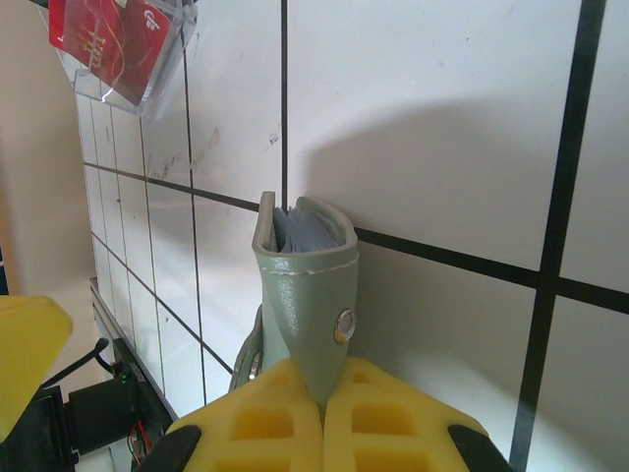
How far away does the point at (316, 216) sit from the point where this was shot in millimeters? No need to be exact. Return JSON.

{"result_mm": 124}

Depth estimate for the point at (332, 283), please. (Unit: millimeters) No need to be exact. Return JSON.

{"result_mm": 74}

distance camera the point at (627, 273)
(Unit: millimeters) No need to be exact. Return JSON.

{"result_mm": 70}

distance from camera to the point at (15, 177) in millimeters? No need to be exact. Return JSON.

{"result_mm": 557}

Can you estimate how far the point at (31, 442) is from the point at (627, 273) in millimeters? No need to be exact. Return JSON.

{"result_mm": 432}

